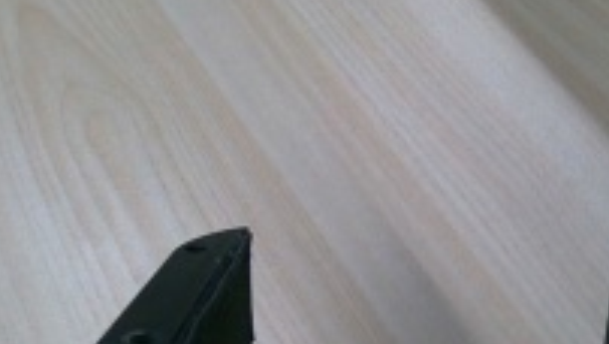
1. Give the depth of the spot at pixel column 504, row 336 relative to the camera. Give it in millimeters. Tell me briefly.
Estimated at 148 mm.
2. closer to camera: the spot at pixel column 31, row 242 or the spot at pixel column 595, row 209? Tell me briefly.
the spot at pixel column 595, row 209
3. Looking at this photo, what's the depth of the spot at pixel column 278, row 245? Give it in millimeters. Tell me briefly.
Depth: 171 mm.
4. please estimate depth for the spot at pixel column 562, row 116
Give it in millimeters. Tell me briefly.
Maybe 167 mm.
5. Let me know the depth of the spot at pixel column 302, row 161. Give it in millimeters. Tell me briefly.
Roughly 179 mm.
